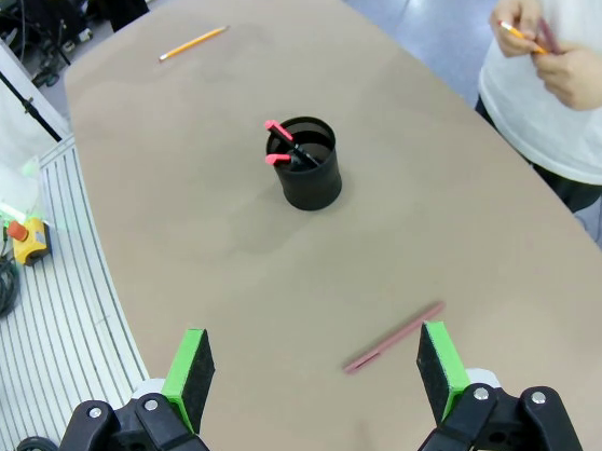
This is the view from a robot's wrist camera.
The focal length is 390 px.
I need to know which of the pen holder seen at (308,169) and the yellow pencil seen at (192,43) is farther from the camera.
yellow pencil
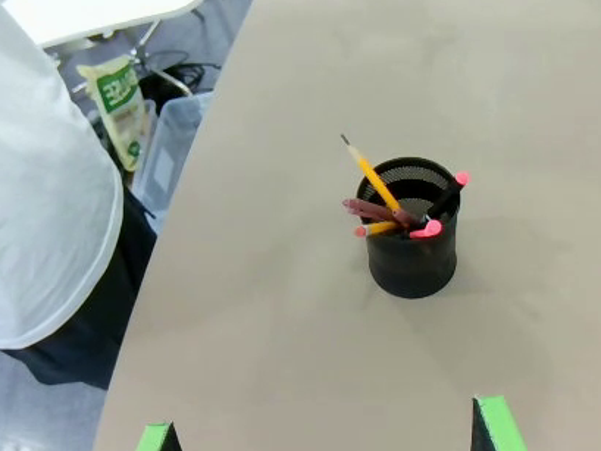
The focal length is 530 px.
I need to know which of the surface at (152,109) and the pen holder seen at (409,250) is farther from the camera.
surface at (152,109)
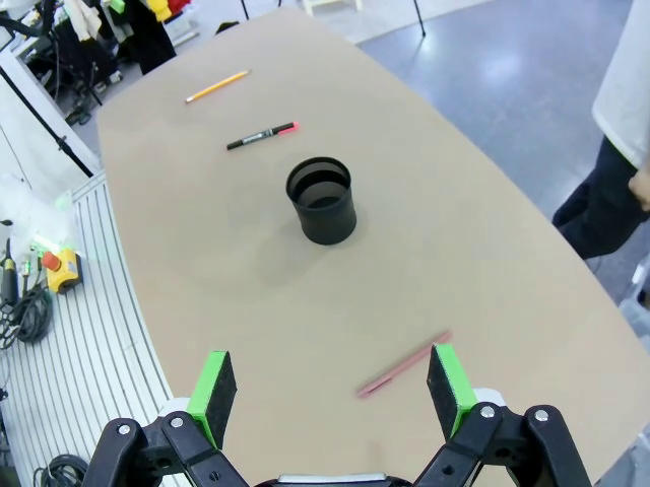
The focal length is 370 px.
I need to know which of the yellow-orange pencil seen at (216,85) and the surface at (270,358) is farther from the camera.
yellow-orange pencil seen at (216,85)
